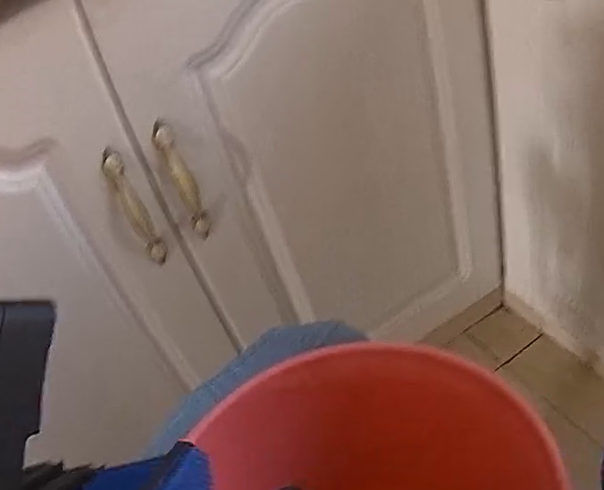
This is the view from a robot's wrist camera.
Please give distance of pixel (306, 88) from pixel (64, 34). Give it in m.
I'd say 0.243 m.
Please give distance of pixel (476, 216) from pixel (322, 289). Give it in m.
I'd say 0.249 m.
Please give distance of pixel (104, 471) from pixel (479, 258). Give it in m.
I'd say 0.668 m.
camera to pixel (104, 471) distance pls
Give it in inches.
Depth: 9.2 in.
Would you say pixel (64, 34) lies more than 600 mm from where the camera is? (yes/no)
No
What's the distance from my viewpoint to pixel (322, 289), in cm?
Estimated at 67.3 cm.
